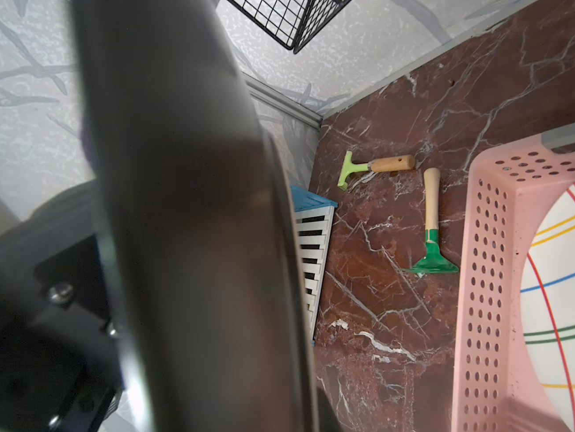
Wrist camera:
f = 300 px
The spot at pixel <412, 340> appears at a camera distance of 433 millimetres.
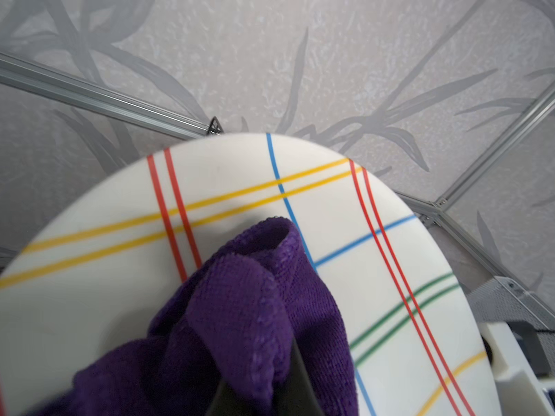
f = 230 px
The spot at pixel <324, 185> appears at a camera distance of 147 millimetres.
